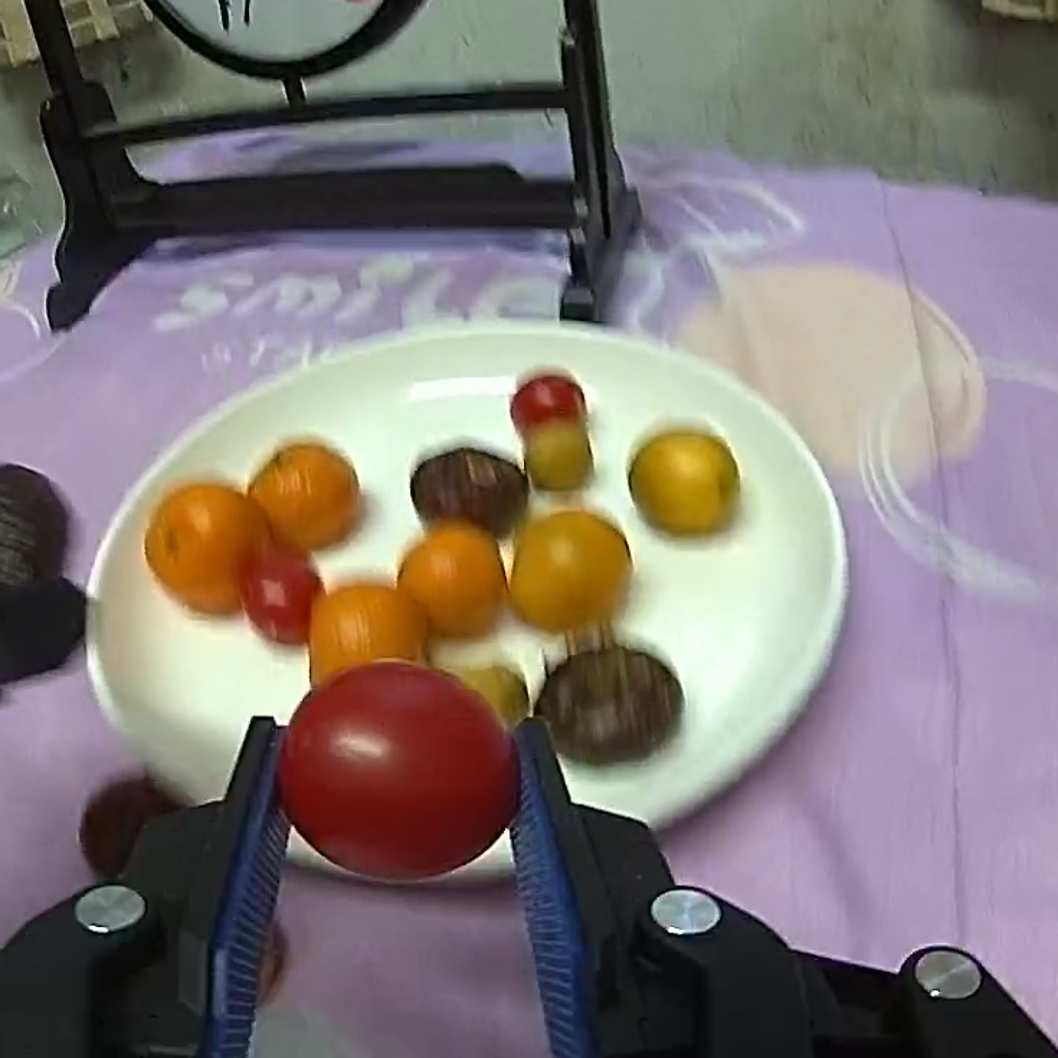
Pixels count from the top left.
Measured from the camera, the glossy red tomato at pixel [399, 788] is 4 in away.
